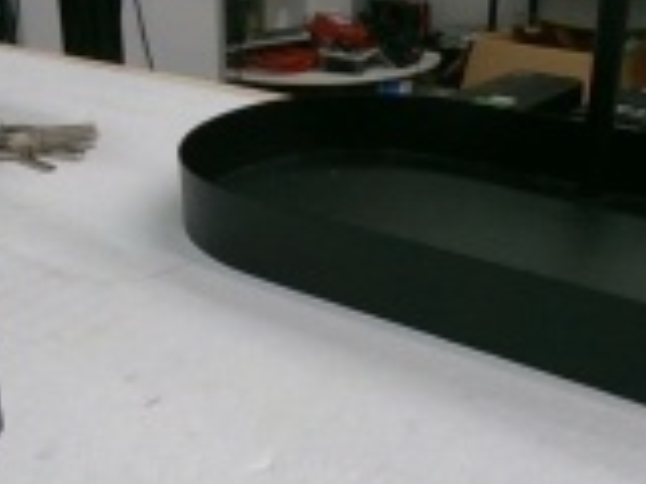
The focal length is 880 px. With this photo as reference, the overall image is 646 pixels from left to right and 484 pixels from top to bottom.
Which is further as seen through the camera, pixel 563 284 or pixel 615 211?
pixel 615 211

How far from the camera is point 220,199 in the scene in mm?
310

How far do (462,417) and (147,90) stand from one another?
1.289 ft

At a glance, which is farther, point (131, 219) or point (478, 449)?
point (131, 219)

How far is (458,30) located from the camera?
3.37 m

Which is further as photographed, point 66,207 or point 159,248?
point 66,207

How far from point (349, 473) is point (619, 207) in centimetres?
20.9

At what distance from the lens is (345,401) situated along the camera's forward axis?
0.24m

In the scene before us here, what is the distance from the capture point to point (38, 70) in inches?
24.20

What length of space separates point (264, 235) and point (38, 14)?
1787 mm

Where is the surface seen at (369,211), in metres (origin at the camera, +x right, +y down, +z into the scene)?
(0.019, -0.013, 0.367)

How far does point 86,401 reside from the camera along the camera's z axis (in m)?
0.24

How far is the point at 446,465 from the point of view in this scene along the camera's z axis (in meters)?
0.21

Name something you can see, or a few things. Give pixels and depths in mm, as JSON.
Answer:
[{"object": "keys", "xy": [26, 135], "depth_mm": 451}]

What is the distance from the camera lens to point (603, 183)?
376 mm

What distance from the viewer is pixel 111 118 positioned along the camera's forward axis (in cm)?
50.1

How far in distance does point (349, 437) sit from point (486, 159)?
0.702ft

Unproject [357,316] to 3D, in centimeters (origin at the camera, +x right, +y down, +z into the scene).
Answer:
(1.1, 2.4, 28.4)
